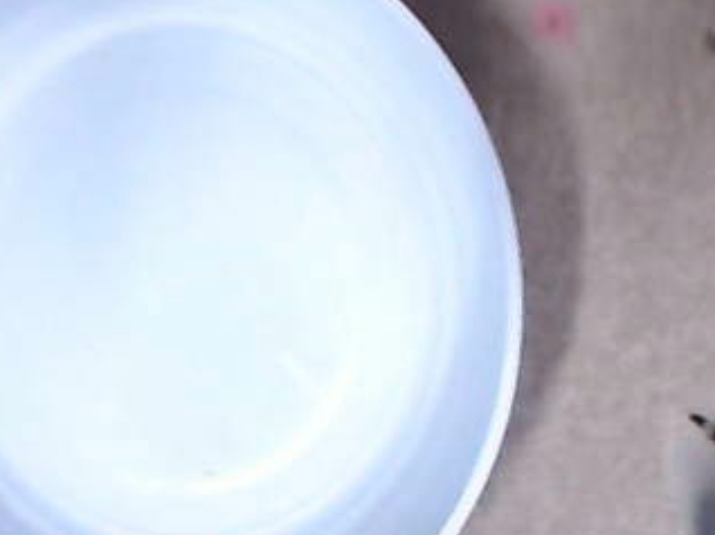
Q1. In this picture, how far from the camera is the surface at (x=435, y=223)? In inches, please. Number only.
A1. 10.2

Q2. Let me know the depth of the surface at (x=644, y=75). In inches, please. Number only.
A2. 9.6

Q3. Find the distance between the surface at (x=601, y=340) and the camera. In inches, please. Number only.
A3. 9.8

